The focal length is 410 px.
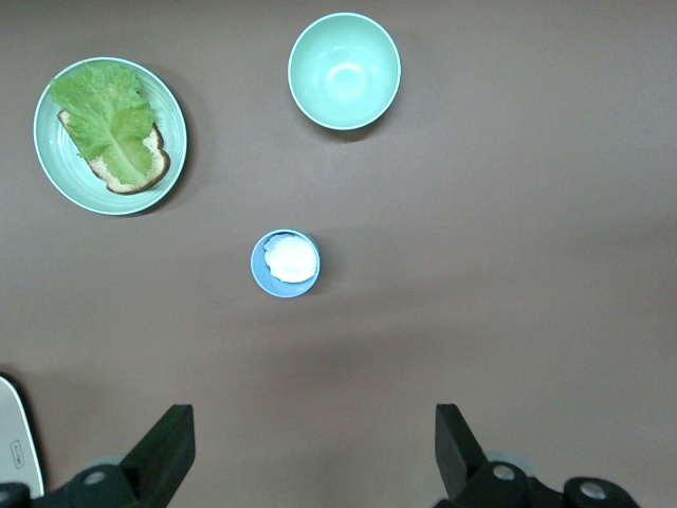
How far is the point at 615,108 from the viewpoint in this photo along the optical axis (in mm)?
541

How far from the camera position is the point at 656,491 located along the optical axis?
608 millimetres

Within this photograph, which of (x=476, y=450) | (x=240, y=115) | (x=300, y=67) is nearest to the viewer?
(x=476, y=450)

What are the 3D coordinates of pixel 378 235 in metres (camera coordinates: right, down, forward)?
(0.050, -0.032, 0.566)

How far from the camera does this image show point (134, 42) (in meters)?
0.538

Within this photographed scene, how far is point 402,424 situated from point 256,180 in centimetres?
40.8

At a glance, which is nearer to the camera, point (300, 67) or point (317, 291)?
point (300, 67)

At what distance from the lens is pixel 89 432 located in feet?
1.991

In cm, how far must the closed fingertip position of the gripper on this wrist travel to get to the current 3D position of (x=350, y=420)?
47.0

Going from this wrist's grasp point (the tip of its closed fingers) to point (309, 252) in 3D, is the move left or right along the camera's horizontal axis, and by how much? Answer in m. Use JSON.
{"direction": "left", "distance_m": 0.031}

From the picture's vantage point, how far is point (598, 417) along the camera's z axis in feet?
1.951

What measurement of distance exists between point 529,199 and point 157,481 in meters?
0.556

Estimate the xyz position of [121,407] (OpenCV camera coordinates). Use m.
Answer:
(-0.326, 0.221, 0.601)

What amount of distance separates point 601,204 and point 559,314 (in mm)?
162

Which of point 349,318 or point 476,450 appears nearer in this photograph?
point 476,450

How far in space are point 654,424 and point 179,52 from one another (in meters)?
0.850

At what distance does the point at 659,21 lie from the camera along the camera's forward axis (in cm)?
52.7

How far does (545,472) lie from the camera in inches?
23.87

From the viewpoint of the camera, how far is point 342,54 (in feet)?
1.718

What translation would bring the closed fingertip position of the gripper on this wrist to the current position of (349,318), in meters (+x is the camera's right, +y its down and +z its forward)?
(0.021, 0.022, 0.417)

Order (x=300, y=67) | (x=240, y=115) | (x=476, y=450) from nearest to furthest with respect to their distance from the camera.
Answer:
(x=476, y=450) → (x=300, y=67) → (x=240, y=115)

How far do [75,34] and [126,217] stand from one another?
0.809 ft

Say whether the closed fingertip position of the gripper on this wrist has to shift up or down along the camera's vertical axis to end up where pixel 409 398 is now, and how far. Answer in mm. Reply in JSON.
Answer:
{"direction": "down", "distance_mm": 141}

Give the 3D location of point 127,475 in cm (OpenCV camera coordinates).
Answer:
(-5.9, 6.0, 11.1)

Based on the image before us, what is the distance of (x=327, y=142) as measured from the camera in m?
0.552

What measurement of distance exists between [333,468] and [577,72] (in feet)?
2.131
